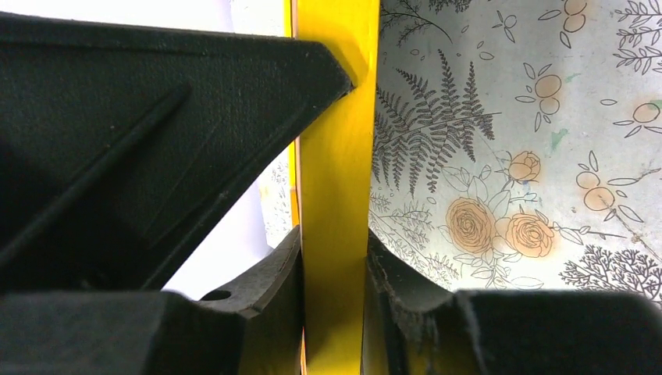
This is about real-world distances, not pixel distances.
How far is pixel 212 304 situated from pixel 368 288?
0.046m

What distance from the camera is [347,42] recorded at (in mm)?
85

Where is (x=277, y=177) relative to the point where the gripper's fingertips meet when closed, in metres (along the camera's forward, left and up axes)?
(0.384, 0.089, 0.040)

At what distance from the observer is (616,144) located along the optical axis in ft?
0.495

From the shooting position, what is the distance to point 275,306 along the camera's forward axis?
69 mm

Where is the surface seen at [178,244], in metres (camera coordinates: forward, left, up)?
(0.072, 0.034, -0.012)

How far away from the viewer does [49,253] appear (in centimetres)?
6.6

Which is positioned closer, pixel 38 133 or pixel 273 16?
pixel 38 133

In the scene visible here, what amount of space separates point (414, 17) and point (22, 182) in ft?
0.789

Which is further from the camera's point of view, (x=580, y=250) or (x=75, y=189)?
(x=580, y=250)

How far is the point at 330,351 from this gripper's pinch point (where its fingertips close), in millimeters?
49

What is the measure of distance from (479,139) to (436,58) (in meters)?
0.063

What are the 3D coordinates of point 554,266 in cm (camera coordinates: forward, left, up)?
(18.4, -12.2, -4.1)

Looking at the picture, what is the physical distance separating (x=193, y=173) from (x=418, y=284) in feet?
0.191

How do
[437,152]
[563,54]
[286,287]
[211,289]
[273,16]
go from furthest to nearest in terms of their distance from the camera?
[211,289] > [273,16] > [437,152] > [563,54] > [286,287]

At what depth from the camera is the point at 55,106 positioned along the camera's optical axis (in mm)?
61

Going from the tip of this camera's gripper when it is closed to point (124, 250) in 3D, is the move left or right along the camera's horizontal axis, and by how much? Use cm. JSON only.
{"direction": "left", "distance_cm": 4.4}

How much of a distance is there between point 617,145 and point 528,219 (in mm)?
58

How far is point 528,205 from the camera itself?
0.626 feet

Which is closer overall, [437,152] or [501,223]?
[501,223]

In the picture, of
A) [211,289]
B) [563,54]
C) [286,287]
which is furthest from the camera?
[211,289]

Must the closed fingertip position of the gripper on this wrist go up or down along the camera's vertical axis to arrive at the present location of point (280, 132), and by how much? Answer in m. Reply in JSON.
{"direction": "up", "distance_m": 0.032}

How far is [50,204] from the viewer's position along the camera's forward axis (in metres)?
0.062

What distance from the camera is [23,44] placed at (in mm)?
57

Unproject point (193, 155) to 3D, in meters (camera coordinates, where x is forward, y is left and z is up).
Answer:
(0.073, 0.030, 0.008)

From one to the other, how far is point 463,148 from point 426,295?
170 millimetres

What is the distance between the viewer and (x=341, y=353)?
4.68 inches
